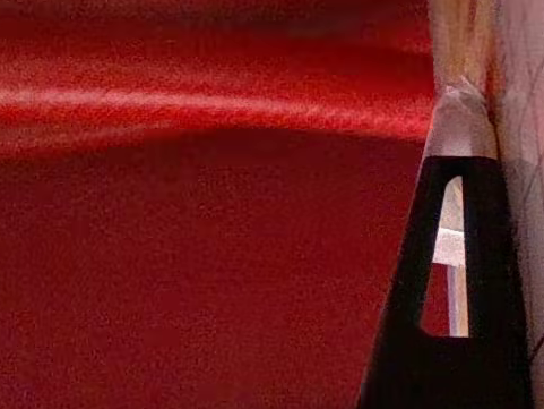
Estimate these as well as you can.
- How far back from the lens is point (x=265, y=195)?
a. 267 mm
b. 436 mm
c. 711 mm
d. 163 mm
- a.
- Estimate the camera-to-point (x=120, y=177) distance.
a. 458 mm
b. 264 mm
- b.
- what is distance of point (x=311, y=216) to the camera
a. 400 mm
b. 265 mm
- b.
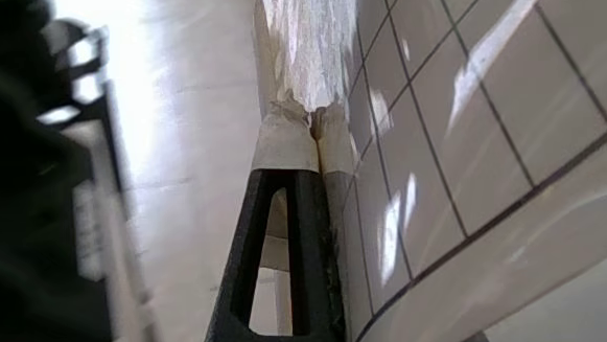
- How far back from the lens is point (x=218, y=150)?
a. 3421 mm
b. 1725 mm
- b.
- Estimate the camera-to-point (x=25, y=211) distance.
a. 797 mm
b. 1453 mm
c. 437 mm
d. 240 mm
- d.
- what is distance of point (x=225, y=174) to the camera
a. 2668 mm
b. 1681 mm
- b.
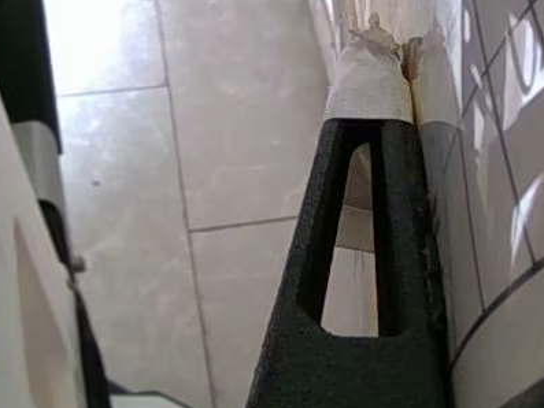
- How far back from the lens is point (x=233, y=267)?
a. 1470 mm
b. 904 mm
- a.
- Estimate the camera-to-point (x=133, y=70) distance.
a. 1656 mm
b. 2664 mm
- a.
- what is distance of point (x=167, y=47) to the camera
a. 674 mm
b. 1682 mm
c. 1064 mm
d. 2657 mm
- b.
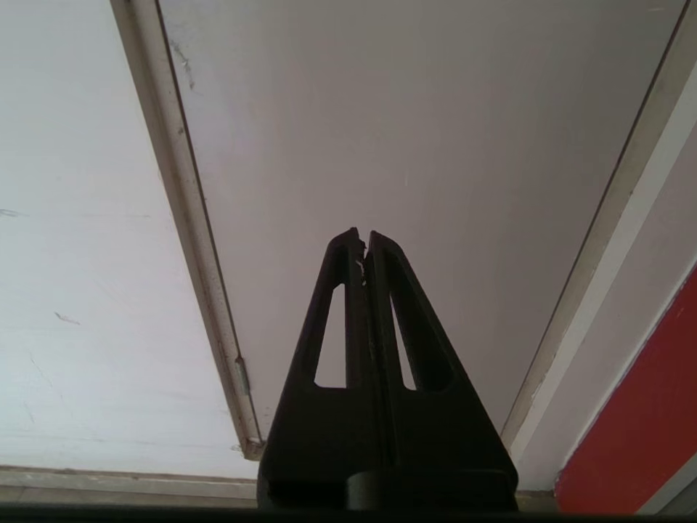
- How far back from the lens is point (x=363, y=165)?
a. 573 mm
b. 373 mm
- a.
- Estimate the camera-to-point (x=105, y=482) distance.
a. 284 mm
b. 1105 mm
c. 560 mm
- b.
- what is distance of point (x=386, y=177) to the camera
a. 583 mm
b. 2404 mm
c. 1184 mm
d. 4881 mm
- a.
